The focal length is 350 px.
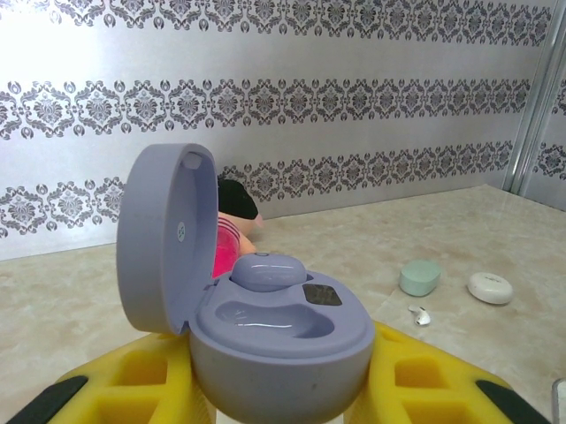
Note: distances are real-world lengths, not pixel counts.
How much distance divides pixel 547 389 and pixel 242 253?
0.34m

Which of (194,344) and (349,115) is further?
(349,115)

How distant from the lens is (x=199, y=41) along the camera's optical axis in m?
0.49

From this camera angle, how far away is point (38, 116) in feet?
1.47

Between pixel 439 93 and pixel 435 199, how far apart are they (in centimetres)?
21.5

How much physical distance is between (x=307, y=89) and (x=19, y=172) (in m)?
0.44

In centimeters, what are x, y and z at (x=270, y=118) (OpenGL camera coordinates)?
(-1.1, 15.7, -56.7)

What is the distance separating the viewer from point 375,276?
1.541 feet

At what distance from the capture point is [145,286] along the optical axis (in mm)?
58

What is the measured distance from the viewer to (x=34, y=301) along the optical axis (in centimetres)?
41.0

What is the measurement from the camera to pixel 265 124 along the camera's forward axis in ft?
1.86

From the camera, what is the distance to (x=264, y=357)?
5.9cm

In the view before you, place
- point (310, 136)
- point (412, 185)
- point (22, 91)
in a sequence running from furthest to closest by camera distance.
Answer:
point (412, 185) > point (310, 136) > point (22, 91)

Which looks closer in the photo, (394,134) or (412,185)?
(394,134)

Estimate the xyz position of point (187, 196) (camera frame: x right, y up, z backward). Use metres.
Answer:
(-0.023, 0.005, -0.090)

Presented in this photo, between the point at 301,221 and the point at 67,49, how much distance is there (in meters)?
0.42

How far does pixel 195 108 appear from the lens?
51.7cm

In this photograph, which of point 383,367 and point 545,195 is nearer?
point 383,367

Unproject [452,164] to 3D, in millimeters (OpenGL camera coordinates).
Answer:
(385, 110, -761)

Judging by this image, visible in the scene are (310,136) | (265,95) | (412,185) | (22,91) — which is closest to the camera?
(22,91)

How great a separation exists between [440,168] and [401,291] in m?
0.42

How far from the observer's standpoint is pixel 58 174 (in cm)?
48.0

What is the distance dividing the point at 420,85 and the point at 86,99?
0.57m
